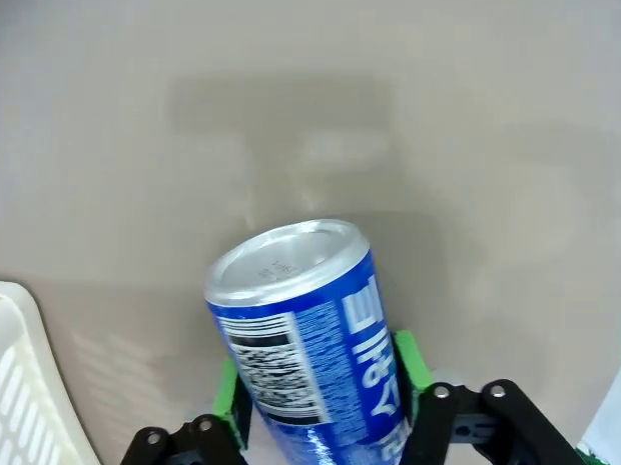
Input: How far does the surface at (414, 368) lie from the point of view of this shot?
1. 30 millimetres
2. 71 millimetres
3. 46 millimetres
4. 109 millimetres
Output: 4
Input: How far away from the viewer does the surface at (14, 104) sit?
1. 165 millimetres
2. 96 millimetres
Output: 2
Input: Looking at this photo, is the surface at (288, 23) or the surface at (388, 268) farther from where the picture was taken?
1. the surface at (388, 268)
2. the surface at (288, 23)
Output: 1
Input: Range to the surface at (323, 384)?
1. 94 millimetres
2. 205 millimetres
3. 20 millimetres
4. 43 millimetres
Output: 1
